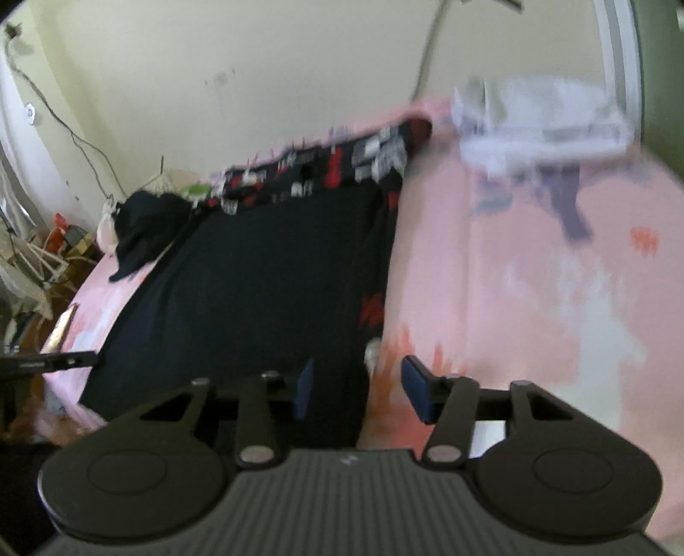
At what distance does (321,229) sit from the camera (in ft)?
0.97

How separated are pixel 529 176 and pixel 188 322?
34.4 cm

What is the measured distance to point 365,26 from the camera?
16.10 inches

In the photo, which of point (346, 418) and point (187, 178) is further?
point (187, 178)

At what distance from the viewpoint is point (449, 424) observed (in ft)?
0.22

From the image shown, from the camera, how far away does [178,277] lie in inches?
13.59

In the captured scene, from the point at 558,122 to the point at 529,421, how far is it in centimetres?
30.3

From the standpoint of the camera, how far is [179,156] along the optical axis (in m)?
0.69

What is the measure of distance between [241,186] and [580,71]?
60.6 cm

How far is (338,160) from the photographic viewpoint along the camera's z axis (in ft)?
1.29

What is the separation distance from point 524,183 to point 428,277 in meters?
0.14

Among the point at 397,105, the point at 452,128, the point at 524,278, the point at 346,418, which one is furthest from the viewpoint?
the point at 397,105

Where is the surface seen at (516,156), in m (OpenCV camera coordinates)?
(0.153, -0.120, 0.248)

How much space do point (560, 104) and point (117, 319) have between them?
588 millimetres

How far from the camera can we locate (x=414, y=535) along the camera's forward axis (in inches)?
1.40

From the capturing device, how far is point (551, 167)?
234 millimetres

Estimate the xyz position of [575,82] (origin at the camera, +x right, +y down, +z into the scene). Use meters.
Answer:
(0.262, -0.238, 0.242)

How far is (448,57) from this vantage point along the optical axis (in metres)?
0.42

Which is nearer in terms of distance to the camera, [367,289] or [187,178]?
[367,289]

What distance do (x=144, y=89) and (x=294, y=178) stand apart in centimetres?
58.8

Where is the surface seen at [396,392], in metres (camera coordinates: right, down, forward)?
(0.024, 0.057, 0.163)

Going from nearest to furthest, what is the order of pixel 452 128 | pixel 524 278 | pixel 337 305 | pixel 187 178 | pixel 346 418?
pixel 346 418 < pixel 524 278 < pixel 337 305 < pixel 452 128 < pixel 187 178

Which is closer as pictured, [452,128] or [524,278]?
[524,278]
